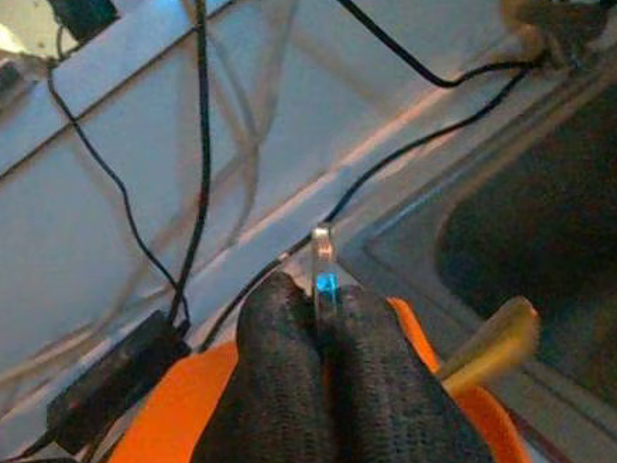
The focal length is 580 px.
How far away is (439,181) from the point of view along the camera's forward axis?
0.468m

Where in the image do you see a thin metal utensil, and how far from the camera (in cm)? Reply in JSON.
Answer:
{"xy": [321, 281], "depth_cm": 9.0}

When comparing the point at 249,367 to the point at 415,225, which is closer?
the point at 249,367

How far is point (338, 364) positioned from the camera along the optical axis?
0.245 feet

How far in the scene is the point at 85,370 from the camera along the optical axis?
487 millimetres

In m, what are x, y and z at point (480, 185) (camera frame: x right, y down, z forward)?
(0.130, -0.034, 0.449)

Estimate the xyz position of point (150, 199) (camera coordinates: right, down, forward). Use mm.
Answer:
(-131, -26, 464)

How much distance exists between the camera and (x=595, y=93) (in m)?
0.463

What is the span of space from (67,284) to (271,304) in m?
0.428

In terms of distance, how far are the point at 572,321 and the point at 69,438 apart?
0.418m

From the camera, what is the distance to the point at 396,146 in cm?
52.3

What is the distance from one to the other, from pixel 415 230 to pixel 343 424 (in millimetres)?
377

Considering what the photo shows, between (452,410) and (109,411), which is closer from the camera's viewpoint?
(452,410)

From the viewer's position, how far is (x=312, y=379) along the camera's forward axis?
0.068 m

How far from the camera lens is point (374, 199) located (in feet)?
1.665

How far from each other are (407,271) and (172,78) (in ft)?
0.762

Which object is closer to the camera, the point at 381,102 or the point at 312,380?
the point at 312,380

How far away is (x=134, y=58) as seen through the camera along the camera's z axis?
1.395ft
